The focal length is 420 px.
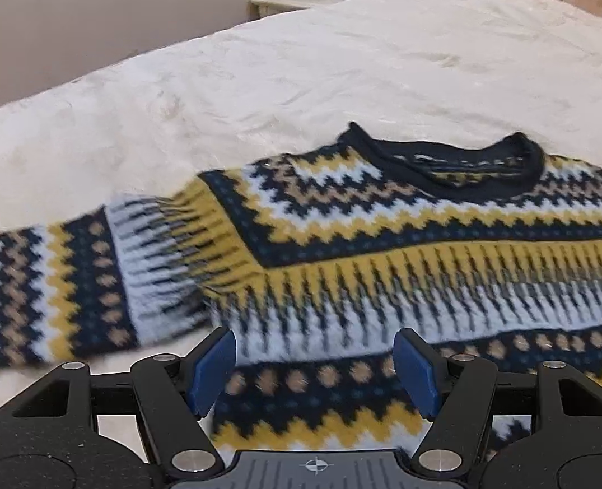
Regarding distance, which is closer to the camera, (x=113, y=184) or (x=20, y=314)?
(x=20, y=314)

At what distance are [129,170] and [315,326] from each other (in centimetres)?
22.1

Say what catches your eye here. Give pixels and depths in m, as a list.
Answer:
- bedside table [298, 0]: 1.236 m
- small knitted sweater [433, 250]: 0.266 m
- cream bedspread [265, 82]: 0.467 m

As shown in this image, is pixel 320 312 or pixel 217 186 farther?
pixel 217 186

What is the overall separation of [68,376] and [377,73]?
0.508 m

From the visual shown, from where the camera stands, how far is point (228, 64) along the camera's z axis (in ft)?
1.692

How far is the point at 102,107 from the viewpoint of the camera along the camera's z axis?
0.417 m

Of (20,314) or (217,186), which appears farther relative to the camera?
(217,186)

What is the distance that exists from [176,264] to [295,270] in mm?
78

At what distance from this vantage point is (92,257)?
26.5 cm

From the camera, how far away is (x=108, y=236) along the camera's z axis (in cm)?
27.9

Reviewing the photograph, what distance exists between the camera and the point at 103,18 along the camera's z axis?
1.011 meters

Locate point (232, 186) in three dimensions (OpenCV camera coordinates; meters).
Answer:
(-0.052, -0.043, 0.310)

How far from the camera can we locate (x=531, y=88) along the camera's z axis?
50.3 cm

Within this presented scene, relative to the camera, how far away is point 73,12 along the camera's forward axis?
931mm

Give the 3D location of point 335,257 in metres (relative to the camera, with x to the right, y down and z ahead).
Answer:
(0.021, 0.008, 0.262)

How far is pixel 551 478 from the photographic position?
0.050 meters

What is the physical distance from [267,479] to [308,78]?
482mm
